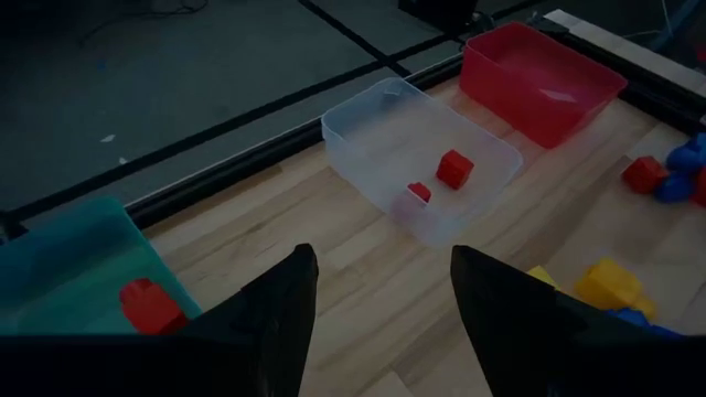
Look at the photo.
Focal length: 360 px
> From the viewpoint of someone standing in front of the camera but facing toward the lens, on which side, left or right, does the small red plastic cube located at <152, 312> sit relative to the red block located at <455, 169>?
right
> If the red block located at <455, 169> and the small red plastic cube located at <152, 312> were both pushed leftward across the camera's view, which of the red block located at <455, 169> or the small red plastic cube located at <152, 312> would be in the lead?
the small red plastic cube
